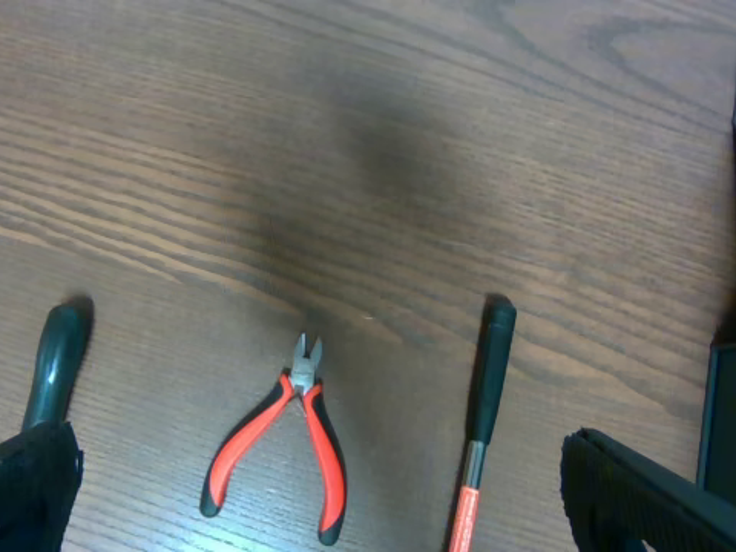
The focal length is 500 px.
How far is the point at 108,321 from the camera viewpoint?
27.5cm

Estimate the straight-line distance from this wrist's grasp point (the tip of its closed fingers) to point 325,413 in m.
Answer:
0.191

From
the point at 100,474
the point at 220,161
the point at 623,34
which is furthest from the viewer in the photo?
the point at 623,34

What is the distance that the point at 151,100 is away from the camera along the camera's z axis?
12.30 inches

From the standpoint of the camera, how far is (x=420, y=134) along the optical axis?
33.4cm

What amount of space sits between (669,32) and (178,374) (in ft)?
1.368

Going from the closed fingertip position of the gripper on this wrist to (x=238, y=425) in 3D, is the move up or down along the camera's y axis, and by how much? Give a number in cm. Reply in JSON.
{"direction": "down", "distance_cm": 4.9}

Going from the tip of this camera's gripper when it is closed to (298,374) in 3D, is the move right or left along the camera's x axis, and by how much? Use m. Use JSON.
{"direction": "left", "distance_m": 0.029}

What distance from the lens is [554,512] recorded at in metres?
0.286

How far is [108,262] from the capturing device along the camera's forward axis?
0.928 feet

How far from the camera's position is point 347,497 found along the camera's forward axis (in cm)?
27.0

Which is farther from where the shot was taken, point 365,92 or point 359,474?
point 365,92

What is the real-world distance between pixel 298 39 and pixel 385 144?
0.323 feet

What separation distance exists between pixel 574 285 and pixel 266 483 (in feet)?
0.719

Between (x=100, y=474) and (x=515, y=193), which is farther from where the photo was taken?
(x=515, y=193)

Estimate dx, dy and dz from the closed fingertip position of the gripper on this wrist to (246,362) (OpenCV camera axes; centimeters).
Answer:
(-6.0, 1.6, 18.6)

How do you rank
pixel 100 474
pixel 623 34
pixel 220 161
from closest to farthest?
pixel 100 474 → pixel 220 161 → pixel 623 34

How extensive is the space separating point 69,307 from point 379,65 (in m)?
0.250

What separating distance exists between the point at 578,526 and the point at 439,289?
0.716 ft

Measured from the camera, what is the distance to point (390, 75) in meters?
0.342

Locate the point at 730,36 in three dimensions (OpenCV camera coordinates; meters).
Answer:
(0.266, -0.177, 0.390)

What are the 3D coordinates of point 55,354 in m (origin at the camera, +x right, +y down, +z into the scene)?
(-0.166, 0.042, 0.250)

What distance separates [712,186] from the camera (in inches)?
13.96

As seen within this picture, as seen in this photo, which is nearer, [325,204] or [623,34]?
[325,204]

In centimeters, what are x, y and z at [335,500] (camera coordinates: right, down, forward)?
(-1.8, 11.8, 26.0)

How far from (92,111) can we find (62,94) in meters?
0.024

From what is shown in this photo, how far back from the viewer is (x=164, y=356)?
0.275 metres
